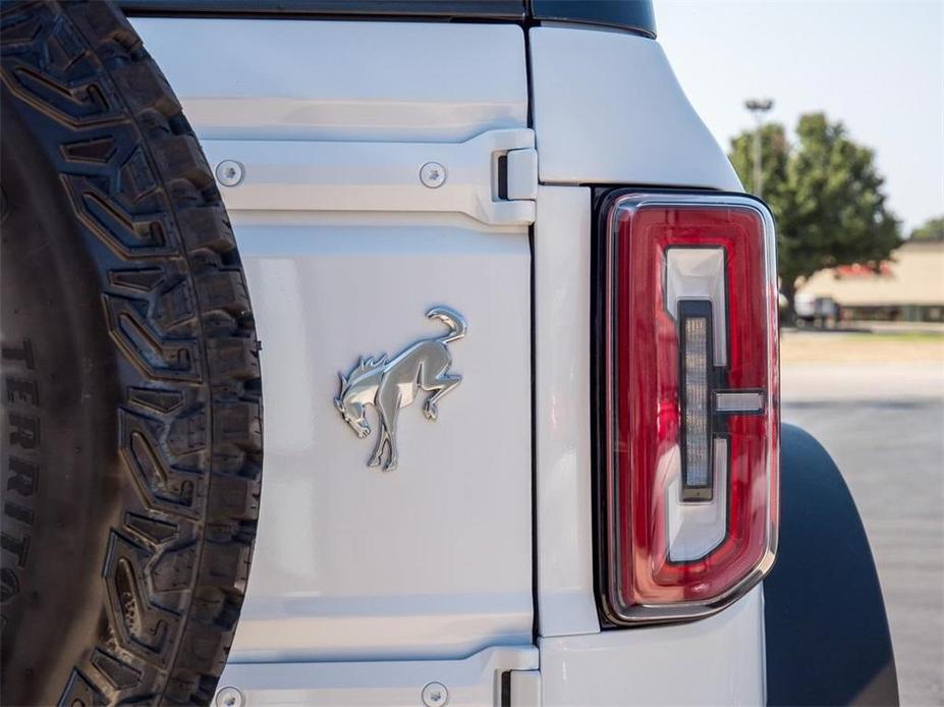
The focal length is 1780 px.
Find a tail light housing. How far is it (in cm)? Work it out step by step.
Location: (685, 402)
Edges: (682, 616), (691, 195)
Span in pixels = √((691 - 682)² + (616 - 195)²) = 421 px
Physical span ≈ 36.9 cm
Depth = focal length × physical span / span in pixels = 1780 × 36.9 / 421 = 156.0 cm
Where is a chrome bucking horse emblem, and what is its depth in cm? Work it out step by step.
Location: (399, 384)
Edges: (356, 433), (462, 317)
Span in pixels = √((462 - 356)² + (433 - 317)²) = 157 px
Physical span ≈ 13.6 cm
Depth = focal length × physical span / span in pixels = 1780 × 13.6 / 157 = 154.2 cm
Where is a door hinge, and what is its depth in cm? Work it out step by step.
Location: (385, 174)
Edges: (214, 168), (535, 177)
Span in pixels = √((535 - 214)² + (177 - 168)²) = 321 px
Physical span ≈ 27.9 cm
Depth = focal length × physical span / span in pixels = 1780 × 27.9 / 321 = 154.7 cm
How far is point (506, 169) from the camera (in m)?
1.562
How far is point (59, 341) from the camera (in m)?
1.380
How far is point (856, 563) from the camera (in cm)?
180.8
